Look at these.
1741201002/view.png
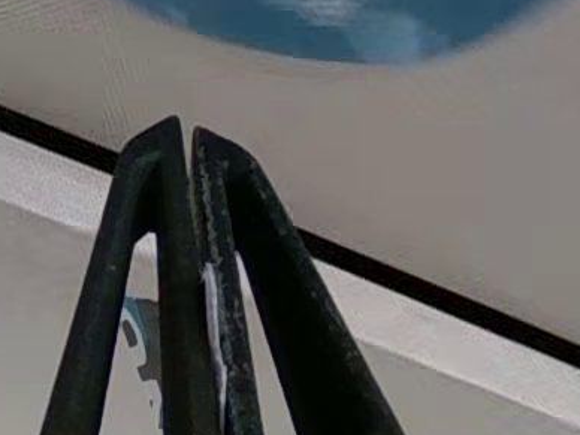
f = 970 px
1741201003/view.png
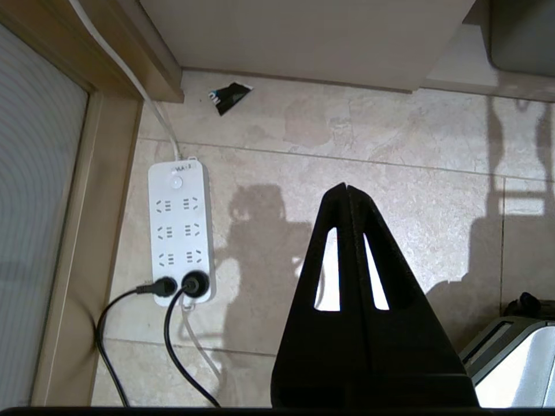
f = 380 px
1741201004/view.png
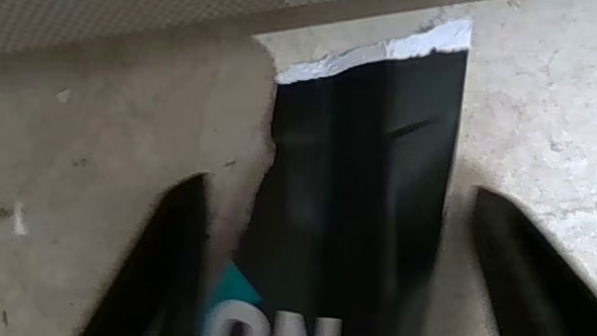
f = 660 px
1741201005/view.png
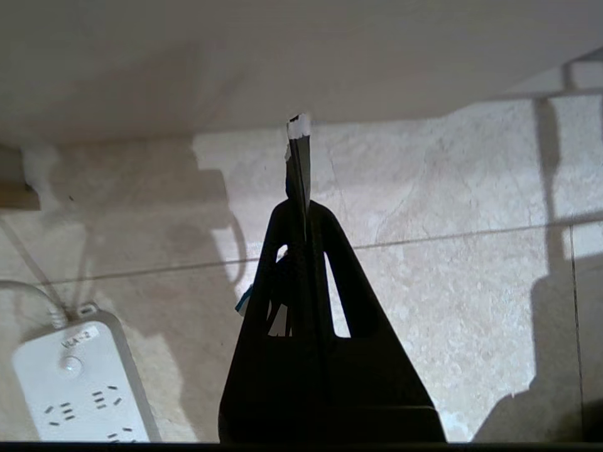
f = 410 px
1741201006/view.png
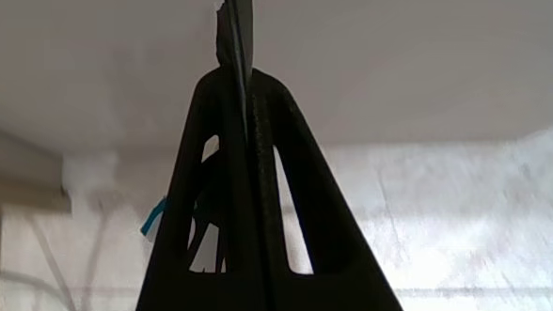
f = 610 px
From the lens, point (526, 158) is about 56 cm away.
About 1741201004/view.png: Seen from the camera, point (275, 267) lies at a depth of 11 cm.
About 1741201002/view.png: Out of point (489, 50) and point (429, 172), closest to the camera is point (489, 50).
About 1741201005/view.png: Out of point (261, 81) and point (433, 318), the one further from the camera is point (433, 318).
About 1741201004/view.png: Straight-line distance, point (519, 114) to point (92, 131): 8 cm.
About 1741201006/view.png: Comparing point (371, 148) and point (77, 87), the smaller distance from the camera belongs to point (77, 87).
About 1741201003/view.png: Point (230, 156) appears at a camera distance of 64 cm.
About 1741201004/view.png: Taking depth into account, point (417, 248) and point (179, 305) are 4 cm apart.
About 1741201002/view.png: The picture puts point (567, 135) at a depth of 17 cm.
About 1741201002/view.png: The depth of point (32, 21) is 15 cm.
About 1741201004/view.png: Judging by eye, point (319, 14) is 12 cm from the camera.
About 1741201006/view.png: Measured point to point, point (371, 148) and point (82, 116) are 27 cm apart.
